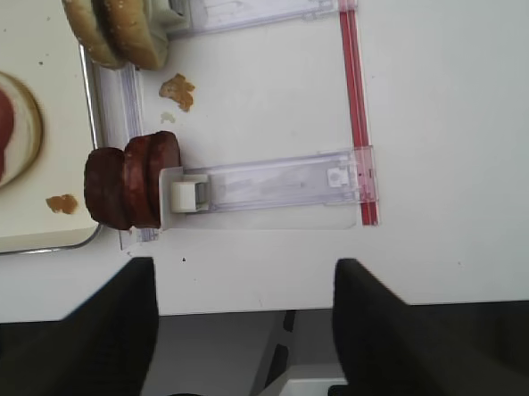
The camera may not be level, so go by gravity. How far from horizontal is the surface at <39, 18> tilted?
1 degree

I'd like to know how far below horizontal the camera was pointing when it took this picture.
79 degrees

